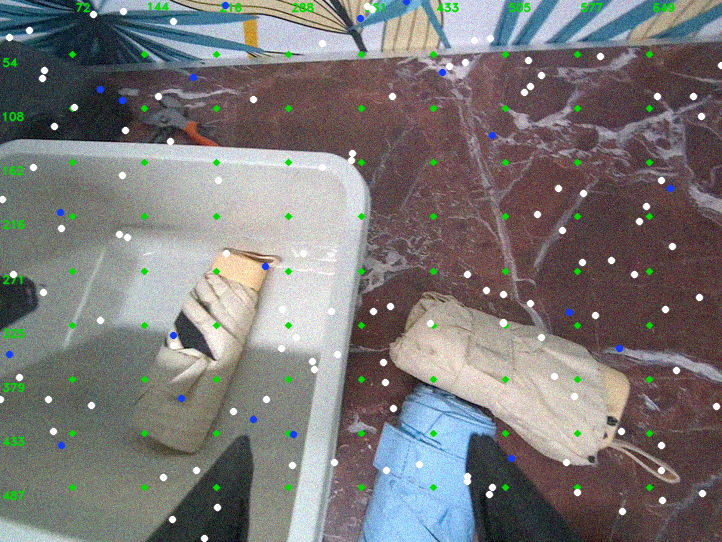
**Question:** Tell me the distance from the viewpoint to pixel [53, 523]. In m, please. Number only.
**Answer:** 0.168

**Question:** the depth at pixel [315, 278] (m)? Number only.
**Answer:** 0.330

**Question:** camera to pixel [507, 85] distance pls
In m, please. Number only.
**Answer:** 0.380

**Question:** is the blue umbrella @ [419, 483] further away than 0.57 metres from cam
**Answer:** no

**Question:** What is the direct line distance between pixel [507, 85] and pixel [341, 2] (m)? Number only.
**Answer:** 0.220

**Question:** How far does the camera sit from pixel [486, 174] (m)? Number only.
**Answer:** 0.350

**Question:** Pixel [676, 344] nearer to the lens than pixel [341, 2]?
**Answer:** yes

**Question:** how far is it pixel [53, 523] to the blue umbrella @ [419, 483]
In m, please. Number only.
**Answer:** 0.206

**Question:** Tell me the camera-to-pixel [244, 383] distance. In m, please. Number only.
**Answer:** 0.309

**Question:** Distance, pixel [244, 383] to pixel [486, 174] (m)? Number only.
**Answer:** 0.310

